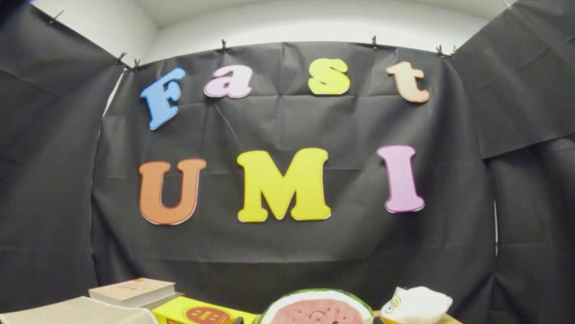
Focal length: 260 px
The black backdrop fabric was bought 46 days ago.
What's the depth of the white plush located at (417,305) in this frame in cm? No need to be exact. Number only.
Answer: 48
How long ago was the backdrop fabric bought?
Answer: 46 days ago
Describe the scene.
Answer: Black fabric hangs across the background, with large colorful letters spelling "Fast UMI" in two rows. Along the bottom edge are several partly visible items, including a yellow box, a watermelon-like plush and a white object. A pale ceiling or wall shows above the fabric.
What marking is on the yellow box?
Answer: A reddish-brown oval design
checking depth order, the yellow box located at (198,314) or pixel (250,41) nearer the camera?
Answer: yellow box located at (198,314)
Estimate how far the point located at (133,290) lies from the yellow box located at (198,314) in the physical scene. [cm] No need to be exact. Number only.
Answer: 23
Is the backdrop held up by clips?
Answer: Yes, small clips are visible along its top edge.
